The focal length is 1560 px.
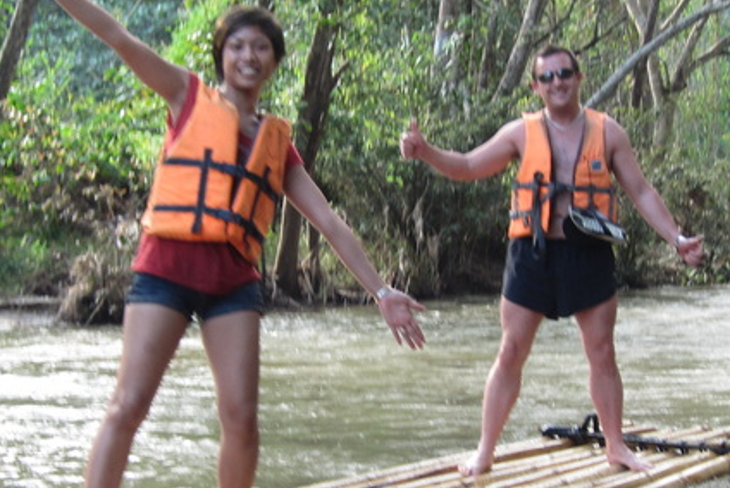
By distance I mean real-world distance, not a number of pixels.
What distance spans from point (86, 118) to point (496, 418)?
46.3 ft

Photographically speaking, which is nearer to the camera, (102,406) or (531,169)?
(531,169)

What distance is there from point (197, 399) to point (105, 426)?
5417mm

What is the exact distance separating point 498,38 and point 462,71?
999 millimetres

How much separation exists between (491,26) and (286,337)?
379 inches

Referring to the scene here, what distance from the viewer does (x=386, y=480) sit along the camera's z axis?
21.1ft

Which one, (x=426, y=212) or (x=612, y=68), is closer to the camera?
(x=426, y=212)

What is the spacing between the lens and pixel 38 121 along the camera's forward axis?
20.0 m

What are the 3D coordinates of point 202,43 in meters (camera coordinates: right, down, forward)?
(-1.76, -2.16, 16.98)

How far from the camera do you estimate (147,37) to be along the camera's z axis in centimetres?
3909

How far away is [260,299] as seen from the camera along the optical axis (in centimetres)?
488

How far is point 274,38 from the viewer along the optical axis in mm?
4878

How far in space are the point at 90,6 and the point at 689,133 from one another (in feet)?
118

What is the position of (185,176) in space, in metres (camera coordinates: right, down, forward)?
(-0.54, -0.20, 4.66)

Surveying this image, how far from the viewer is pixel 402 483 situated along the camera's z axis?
6.41m

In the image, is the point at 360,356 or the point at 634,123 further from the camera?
the point at 634,123

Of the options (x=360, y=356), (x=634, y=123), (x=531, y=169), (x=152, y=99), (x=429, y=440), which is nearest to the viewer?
(x=531, y=169)

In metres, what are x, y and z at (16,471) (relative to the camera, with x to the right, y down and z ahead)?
(-1.63, 1.06, 7.27)

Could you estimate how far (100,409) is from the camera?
31.0 ft

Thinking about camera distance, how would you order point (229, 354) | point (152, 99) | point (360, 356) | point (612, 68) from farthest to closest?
point (612, 68), point (152, 99), point (360, 356), point (229, 354)

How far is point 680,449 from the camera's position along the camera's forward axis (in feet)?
24.4

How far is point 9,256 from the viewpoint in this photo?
728 inches

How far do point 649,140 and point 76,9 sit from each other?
20523 millimetres
